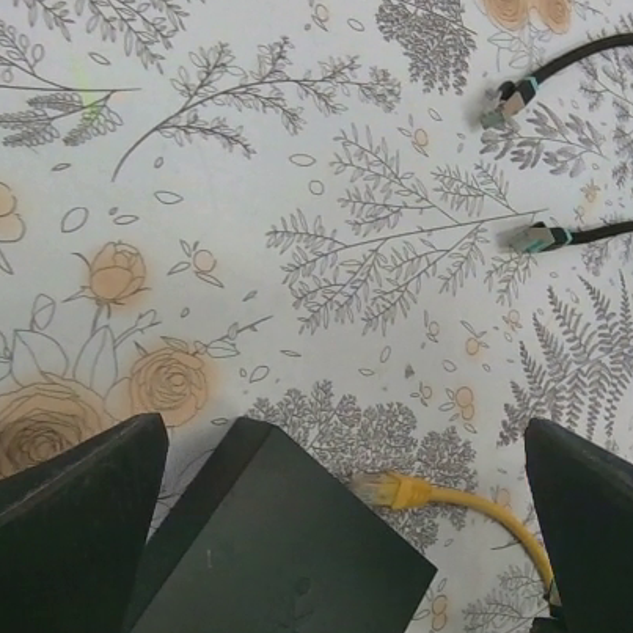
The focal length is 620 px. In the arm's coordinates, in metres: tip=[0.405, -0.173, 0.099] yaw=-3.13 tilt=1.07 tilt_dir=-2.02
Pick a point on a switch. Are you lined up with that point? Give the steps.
Switch: at (267, 602)
Going straight down, the gripper lands at: (203, 415)
Offset right in the picture ≈ 0.012 m
Offset up in the picture ≈ -0.059 m
Picture right, in the arm's axes = (cos(yaw), sin(yaw)) = (cos(-3.13), sin(-3.13)) = (-1.000, -0.012)
Picture up, in the arm's axes = (-sin(yaw), cos(yaw)) = (0.012, -1.000)
Move = offset right · picture right + offset up · picture up = 0.012 · (-1.000, -0.012) + (-0.059) · (0.012, -1.000) = (-0.013, 0.059) m
New position = tip + move = (0.405, -0.173) + (-0.013, 0.059) = (0.392, -0.114) m
Distance to move = √((-0.013)² + 0.059²) = 0.060 m
Lined up (within 0.02 m)? 0.060 ≥ 0.02, so no
